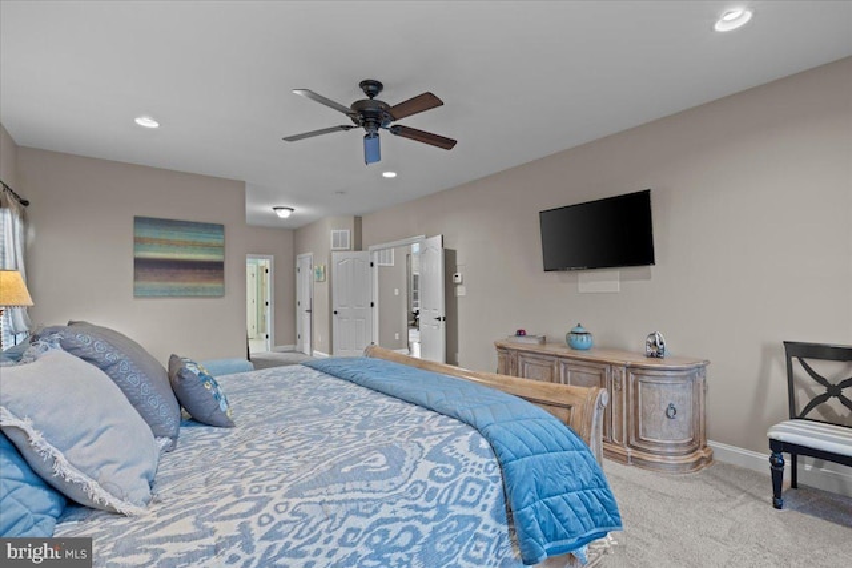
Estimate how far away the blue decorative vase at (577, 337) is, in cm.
365.0
